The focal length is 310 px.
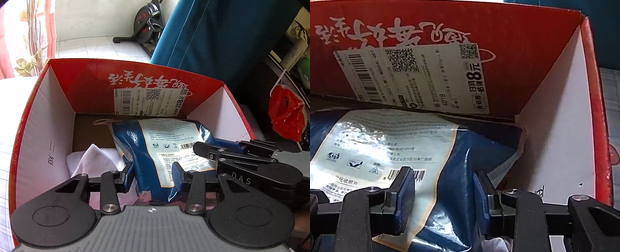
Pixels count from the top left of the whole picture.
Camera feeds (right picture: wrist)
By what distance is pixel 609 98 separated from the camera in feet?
1.028

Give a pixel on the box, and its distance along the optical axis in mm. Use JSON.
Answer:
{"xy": [598, 105], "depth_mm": 142}

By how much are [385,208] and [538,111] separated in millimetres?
158

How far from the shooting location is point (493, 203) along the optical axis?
101mm

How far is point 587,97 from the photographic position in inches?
6.07

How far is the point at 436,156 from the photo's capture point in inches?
6.16

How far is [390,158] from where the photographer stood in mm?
158

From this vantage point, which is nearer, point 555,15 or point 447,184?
point 447,184

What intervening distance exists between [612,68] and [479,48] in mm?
215

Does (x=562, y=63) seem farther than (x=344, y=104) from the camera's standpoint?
No

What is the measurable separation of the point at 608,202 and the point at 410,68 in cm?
18.7

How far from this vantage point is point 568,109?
0.573ft

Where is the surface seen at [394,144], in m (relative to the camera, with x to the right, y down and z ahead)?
(-0.038, 0.010, 0.164)

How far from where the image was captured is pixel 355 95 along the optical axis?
291mm

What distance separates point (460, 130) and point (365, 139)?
5.3 centimetres

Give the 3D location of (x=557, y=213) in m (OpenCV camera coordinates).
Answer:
(0.028, 0.026, 0.088)

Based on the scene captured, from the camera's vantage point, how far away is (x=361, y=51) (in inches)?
9.60

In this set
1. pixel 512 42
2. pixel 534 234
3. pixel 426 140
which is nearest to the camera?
pixel 534 234
